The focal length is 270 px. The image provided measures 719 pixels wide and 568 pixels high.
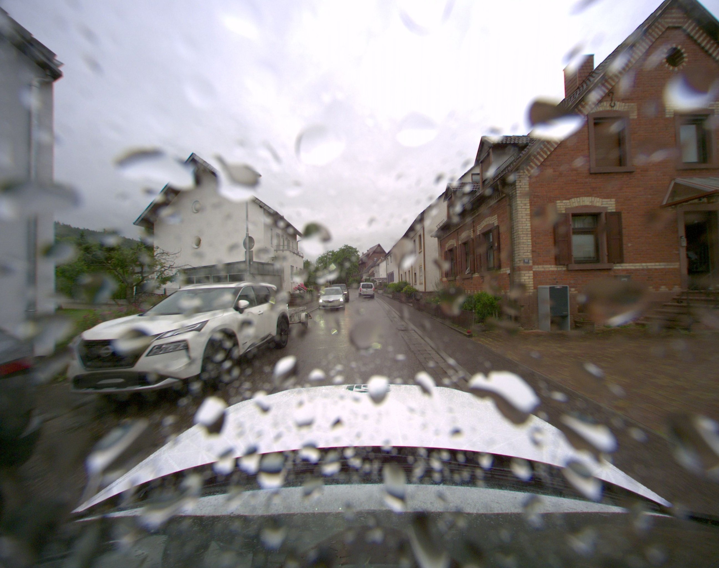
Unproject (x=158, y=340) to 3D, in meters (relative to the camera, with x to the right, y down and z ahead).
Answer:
(-2.61, 0.74, 3.41)

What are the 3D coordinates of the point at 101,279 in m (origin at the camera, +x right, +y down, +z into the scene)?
(-9.21, -0.09, 9.41)

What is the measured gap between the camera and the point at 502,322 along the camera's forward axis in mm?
8770

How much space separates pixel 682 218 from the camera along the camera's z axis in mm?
8134

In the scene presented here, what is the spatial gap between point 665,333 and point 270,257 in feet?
71.8

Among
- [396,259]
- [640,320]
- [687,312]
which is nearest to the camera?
[687,312]

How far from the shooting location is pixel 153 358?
335 cm

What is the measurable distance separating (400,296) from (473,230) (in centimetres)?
1161

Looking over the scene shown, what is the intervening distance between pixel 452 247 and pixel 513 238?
607 centimetres

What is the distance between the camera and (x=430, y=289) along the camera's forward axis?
20.8m

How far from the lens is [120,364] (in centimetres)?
321

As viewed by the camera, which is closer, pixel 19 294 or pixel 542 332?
pixel 19 294

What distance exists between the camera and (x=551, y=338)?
6.82 m

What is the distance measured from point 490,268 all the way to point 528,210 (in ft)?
9.19

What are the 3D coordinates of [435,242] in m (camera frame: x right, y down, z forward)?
(5.54, -3.08, 20.90)

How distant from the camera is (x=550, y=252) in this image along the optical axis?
26.7ft

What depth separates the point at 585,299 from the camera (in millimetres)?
8049

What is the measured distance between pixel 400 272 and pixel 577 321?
28903 mm

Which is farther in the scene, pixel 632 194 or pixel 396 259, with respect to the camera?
pixel 396 259

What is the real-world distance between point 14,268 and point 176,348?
367cm

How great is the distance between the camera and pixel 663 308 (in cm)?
800

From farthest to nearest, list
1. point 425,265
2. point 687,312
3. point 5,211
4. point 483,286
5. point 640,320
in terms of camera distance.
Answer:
point 425,265 → point 483,286 → point 640,320 → point 687,312 → point 5,211

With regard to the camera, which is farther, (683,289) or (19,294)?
(683,289)
